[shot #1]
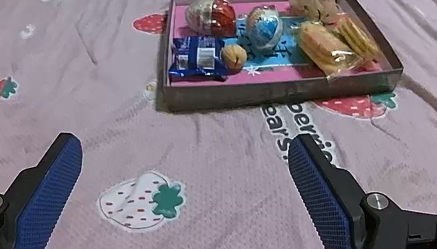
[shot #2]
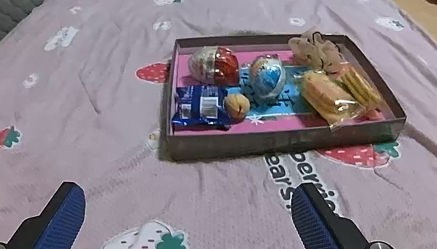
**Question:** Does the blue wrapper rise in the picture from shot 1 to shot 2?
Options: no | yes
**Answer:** no

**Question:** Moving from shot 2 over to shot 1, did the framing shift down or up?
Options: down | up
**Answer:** down

